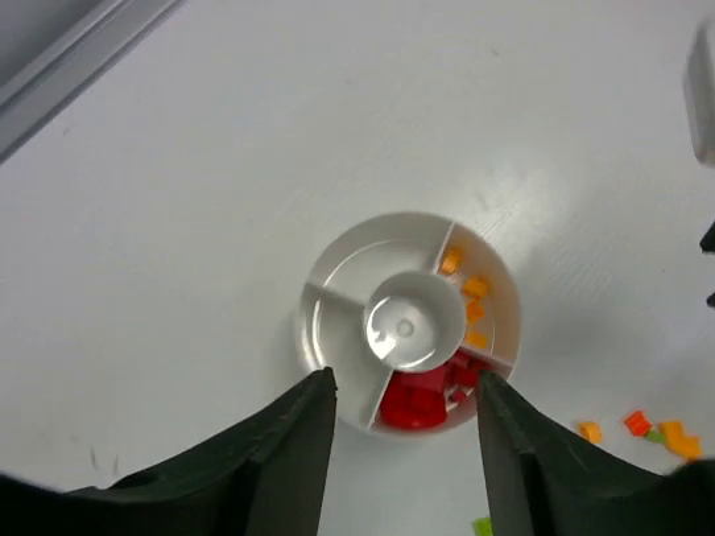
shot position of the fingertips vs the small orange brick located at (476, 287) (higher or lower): Lower.
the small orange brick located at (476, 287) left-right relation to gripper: Right.
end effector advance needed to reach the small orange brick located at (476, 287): 17.9cm.
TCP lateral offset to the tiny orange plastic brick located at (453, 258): 2.7cm to the right.
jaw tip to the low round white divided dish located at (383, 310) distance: 17.0cm.
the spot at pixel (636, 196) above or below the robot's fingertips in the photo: Above.
